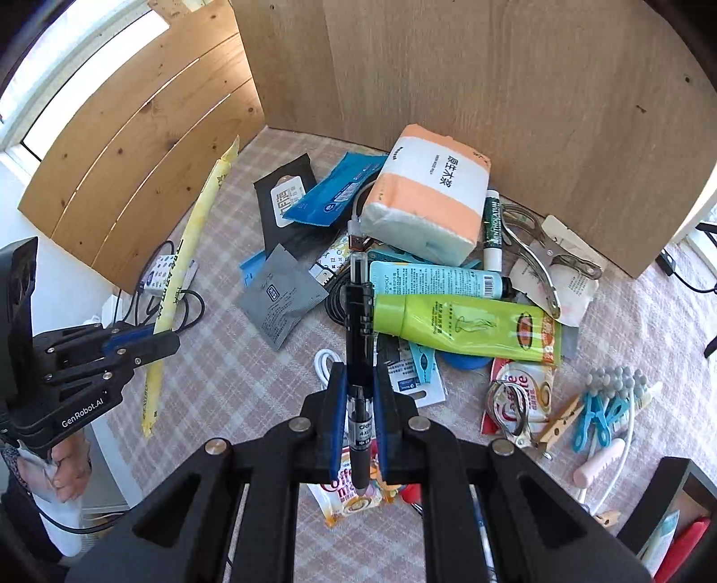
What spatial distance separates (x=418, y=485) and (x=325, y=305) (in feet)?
0.521

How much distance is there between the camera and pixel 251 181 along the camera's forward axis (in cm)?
32.8

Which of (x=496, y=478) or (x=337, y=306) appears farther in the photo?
(x=337, y=306)

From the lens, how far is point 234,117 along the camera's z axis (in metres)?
0.331

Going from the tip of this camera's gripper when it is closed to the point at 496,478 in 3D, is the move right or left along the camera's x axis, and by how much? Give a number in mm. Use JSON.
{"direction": "right", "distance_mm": 33}

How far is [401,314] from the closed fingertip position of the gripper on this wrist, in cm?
5.6

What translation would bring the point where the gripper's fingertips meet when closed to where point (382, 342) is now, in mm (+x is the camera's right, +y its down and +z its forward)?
(15, -5, 66)

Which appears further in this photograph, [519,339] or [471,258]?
[471,258]

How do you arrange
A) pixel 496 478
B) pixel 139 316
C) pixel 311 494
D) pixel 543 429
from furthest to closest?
pixel 139 316
pixel 311 494
pixel 543 429
pixel 496 478

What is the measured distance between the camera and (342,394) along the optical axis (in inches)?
3.67

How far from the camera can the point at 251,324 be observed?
0.822 feet

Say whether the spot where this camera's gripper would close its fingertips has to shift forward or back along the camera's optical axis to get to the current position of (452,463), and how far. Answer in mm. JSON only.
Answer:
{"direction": "back", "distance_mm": 72}

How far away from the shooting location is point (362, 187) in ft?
0.805

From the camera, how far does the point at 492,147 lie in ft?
0.651

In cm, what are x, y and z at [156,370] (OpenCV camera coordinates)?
(-13.7, 4.8, 14.6)

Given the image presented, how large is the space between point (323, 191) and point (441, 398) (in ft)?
0.707

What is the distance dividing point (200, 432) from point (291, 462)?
0.778ft

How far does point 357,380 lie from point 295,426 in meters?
0.038

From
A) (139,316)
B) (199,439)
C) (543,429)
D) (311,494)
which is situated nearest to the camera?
(543,429)

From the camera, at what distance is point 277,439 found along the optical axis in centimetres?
6.8

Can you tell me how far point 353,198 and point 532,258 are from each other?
0.163 metres

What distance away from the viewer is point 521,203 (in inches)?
8.75

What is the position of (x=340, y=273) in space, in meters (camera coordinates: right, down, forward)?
(-0.016, -0.022, 0.233)

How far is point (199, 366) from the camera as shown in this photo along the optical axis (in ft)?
0.819

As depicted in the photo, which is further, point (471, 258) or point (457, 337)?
point (471, 258)

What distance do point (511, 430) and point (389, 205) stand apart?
17.7 cm

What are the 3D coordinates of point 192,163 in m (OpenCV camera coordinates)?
(-0.249, -0.202, 0.321)
